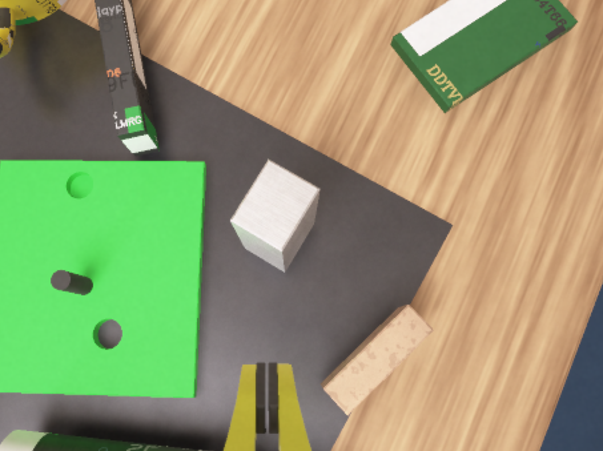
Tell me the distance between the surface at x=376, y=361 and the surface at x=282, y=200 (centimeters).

8.9cm

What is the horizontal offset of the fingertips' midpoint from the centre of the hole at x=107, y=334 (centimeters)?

8.6cm

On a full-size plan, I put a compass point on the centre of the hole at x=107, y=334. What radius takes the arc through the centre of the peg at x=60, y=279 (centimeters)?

2.7cm

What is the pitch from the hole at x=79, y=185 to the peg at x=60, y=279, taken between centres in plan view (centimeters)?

5.2cm

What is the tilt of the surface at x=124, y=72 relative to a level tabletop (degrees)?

1°

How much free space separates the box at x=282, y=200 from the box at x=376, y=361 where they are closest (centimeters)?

5.1cm

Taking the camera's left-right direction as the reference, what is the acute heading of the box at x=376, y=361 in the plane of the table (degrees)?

44°

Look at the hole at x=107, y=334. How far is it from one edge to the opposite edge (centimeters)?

1.5cm

